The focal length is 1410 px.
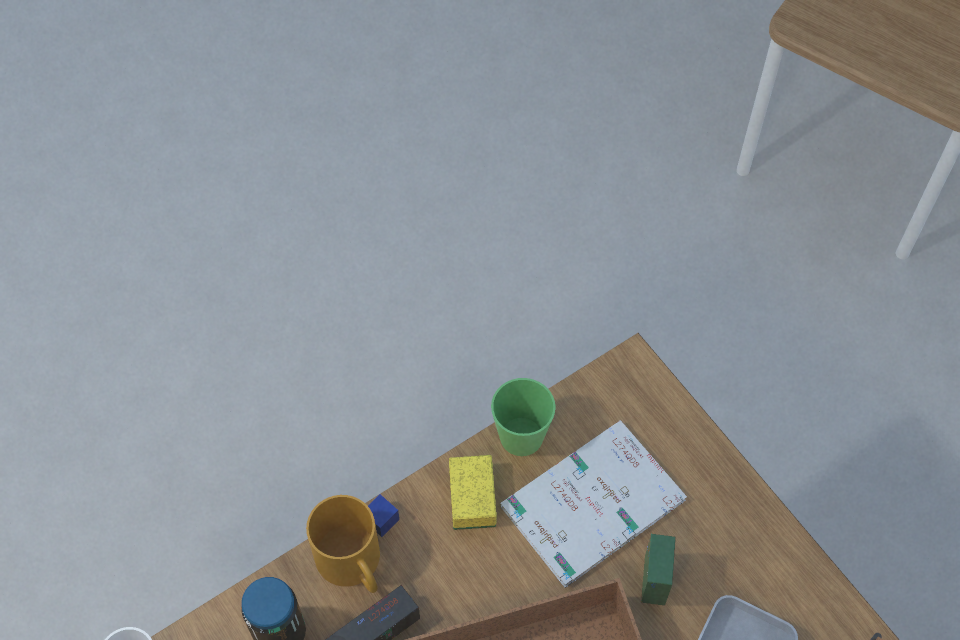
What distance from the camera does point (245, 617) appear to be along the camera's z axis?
5.679 feet

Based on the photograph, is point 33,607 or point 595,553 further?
point 33,607

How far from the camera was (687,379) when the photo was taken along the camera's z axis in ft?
9.251

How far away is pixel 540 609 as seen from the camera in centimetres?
179.7

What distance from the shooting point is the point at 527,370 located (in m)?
2.830

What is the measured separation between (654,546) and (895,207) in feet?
4.869

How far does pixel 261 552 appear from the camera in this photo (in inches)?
103.98

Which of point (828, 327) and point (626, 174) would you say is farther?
point (626, 174)

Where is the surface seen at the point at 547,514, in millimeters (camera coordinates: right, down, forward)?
(91, 262, 1903)

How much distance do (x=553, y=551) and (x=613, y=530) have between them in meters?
0.086

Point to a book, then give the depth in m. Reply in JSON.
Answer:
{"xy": [592, 503], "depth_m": 1.911}

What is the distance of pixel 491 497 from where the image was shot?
1.886 m

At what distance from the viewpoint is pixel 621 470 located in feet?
6.347

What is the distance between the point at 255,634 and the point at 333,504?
194mm

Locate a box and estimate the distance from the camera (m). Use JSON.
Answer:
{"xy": [658, 569], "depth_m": 1.792}

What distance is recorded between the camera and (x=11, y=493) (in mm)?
2700

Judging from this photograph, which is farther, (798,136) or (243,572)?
(798,136)

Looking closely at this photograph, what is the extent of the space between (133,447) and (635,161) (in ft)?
4.004

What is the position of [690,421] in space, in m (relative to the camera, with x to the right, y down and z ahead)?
(0.295, 0.142, 1.986)
